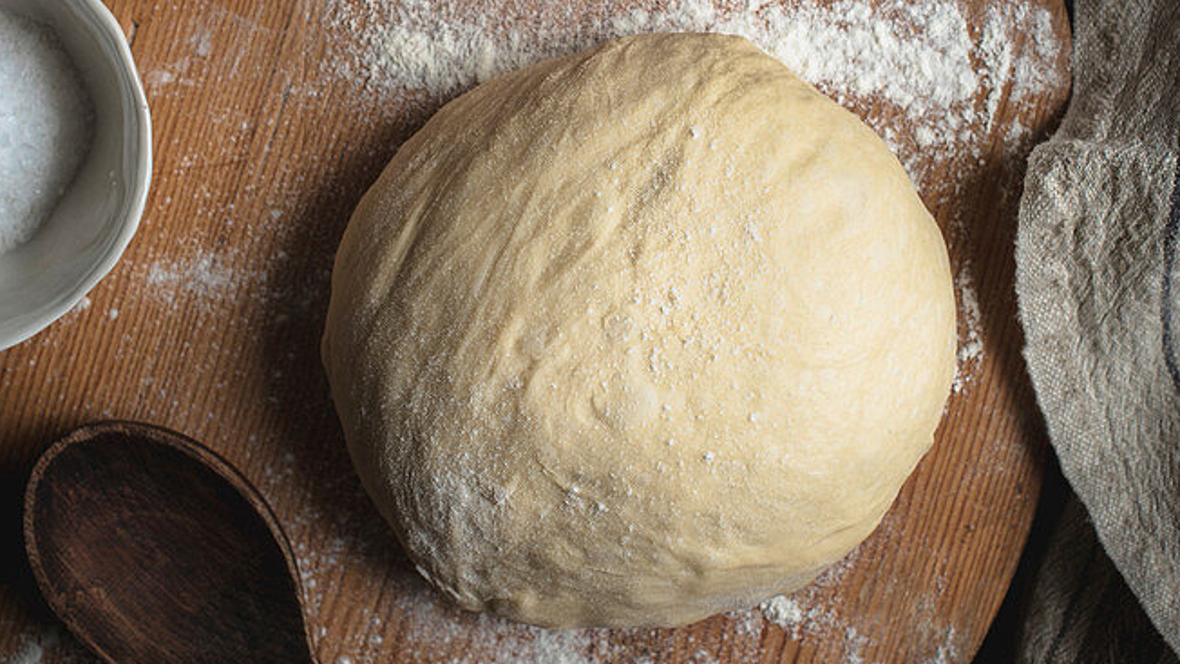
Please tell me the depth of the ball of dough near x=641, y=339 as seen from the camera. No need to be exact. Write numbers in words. forty centimetres
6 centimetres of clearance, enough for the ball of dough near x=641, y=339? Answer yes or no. no
